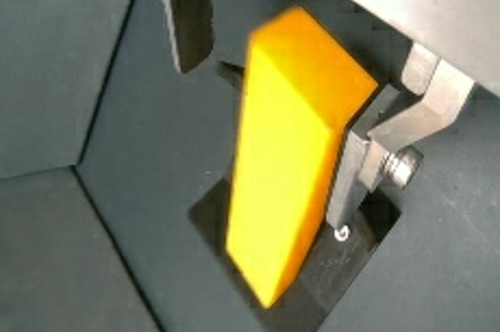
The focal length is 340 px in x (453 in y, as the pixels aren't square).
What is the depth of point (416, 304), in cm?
22.5
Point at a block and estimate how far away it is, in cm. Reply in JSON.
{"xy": [301, 92], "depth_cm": 13.2}
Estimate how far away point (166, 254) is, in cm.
35.0
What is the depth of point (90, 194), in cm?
41.5
